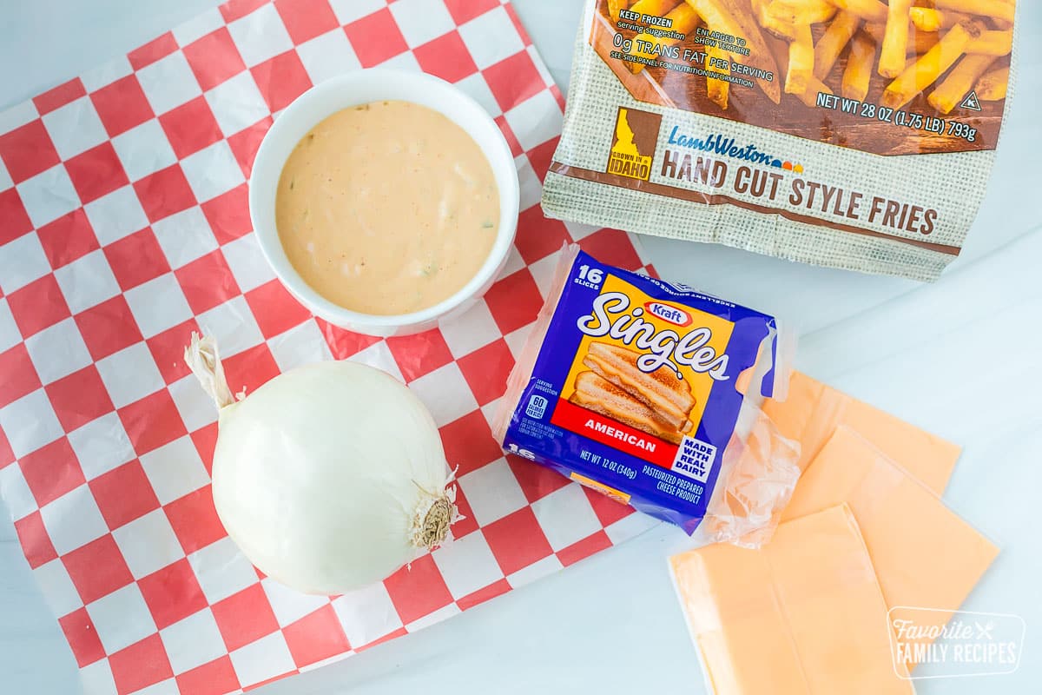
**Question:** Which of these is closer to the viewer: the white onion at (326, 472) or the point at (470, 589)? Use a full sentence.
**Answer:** Between the white onion at (326, 472) and the point at (470, 589), the one that comes first in depth is the white onion at (326, 472).

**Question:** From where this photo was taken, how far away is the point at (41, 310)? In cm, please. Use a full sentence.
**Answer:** The range from the camera to the point at (41, 310) is 44.2 cm.

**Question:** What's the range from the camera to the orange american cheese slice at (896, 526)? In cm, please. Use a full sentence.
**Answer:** Along the camera's viewing axis, the orange american cheese slice at (896, 526) is 45.1 cm out.

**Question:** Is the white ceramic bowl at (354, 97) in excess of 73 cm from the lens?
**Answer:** no

